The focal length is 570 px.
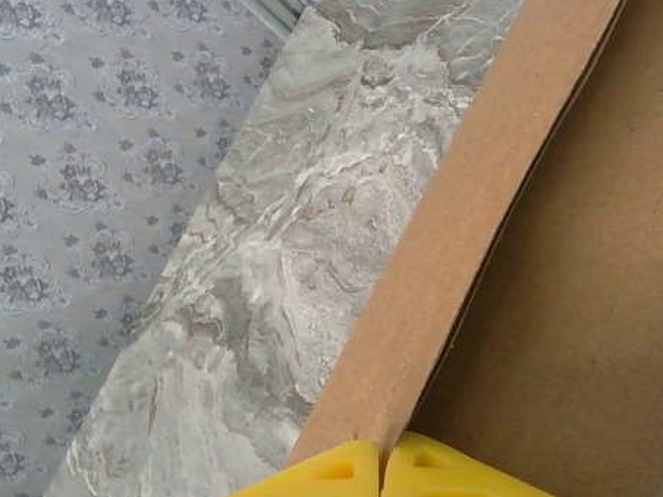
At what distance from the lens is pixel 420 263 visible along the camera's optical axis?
0.10 metres

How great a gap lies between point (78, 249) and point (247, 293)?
0.806ft

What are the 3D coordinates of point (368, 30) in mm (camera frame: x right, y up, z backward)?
(35, 202, -528)

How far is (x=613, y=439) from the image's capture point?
80 mm

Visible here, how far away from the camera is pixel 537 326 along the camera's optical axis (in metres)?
0.09

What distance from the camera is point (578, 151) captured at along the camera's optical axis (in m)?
0.10

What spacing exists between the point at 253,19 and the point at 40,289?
1.275 ft

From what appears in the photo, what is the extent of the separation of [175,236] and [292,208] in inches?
9.77

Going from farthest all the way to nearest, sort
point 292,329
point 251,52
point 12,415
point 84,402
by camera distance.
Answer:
point 251,52
point 84,402
point 12,415
point 292,329

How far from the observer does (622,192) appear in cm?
9.1

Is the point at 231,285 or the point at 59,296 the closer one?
the point at 231,285

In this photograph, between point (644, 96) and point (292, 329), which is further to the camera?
point (292, 329)

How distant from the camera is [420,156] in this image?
1.304ft

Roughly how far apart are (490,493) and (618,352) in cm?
3.1

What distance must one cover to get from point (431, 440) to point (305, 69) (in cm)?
53.9

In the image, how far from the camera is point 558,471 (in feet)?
0.27

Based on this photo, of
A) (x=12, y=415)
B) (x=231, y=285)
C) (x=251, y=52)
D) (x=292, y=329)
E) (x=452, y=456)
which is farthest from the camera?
(x=251, y=52)

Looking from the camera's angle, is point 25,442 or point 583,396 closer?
point 583,396

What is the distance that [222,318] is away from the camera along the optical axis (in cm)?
48.4

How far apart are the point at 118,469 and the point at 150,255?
0.814 ft

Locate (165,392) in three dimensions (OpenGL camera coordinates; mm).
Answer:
(-141, -123, -498)

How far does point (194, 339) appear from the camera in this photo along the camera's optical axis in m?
0.50

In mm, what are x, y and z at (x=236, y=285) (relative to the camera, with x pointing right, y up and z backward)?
(-79, -31, -493)
